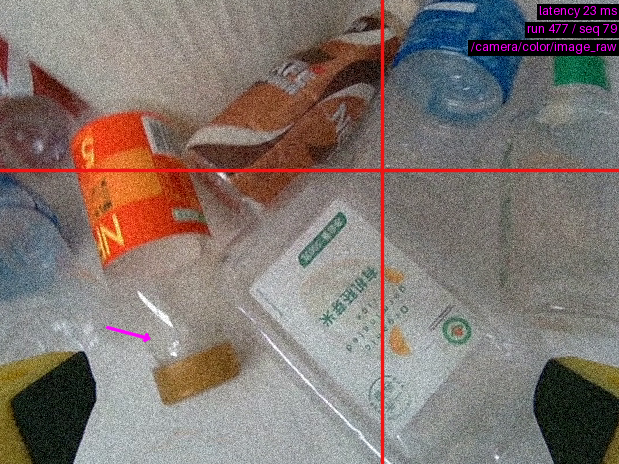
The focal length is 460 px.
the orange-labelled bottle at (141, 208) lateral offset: left 8 cm
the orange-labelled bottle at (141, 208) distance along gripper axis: 13 cm
